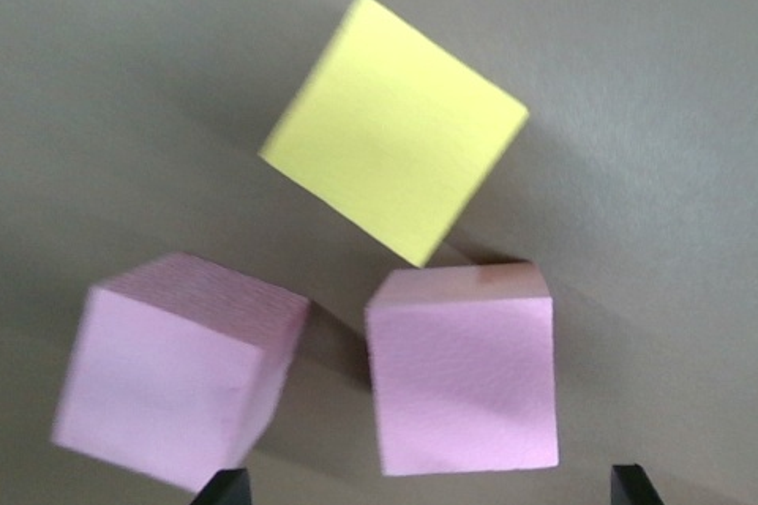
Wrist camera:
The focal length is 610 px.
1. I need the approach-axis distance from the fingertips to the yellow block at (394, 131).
~3.8 centimeters
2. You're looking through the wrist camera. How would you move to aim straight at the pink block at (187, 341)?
left 8.7 centimeters and up 2.4 centimeters
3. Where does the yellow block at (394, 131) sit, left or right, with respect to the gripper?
left
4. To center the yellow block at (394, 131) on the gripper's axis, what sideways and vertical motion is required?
left 1.3 centimeters and up 9.4 centimeters
